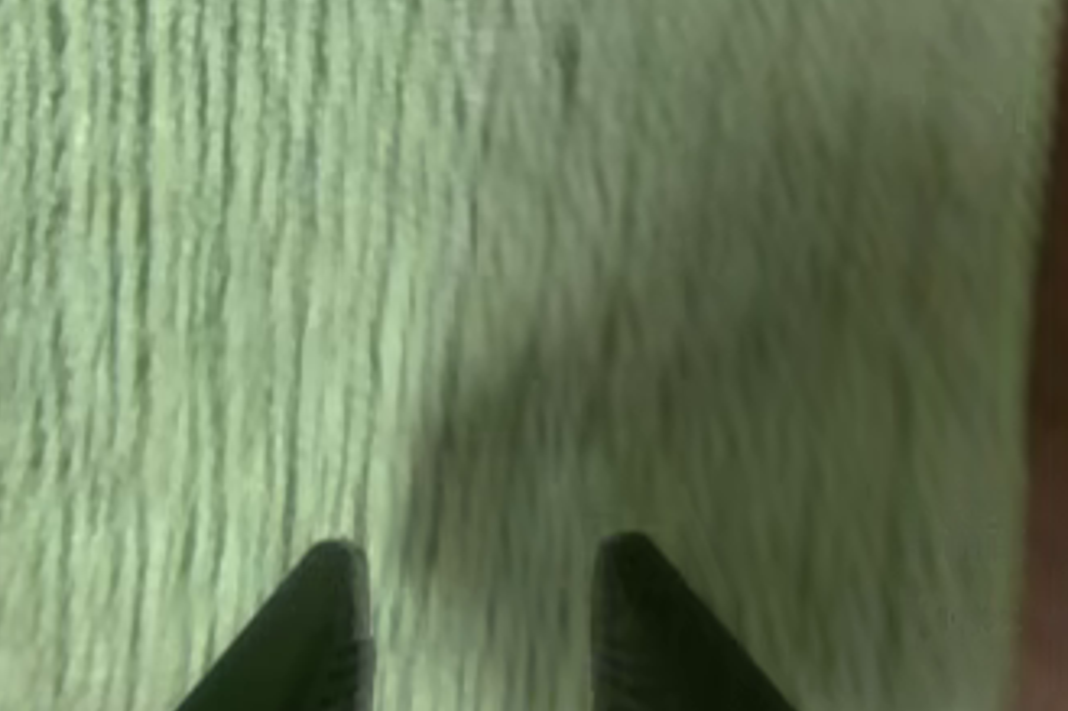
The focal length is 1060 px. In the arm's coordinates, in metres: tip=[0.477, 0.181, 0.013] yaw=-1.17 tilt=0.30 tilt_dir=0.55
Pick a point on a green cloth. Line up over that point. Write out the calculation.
Green cloth: at (241, 105)
Where the gripper would land: (475, 529)
Error right in the picture: about -0.023 m
Error up in the picture: about 0.045 m
Picture right, in the arm's axes = (cos(yaw), sin(yaw)) = (cos(-1.17), sin(-1.17)) = (0.390, -0.921)
Picture up, in the arm's axes = (-sin(yaw), cos(yaw)) = (0.921, 0.390)
Move = error right * picture right + error up * picture up = -0.023 * (0.390, -0.921) + 0.045 * (0.921, 0.390) = (0.032, 0.039) m
New position = tip + move = (0.477, 0.181) + (0.032, 0.039) = (0.509, 0.220) m
Length of the move = sqrt(0.032^2 + 0.039^2) = 0.050 m
Lined up before the move (within 0.02 m)? 0.050 >= 0.02, so no
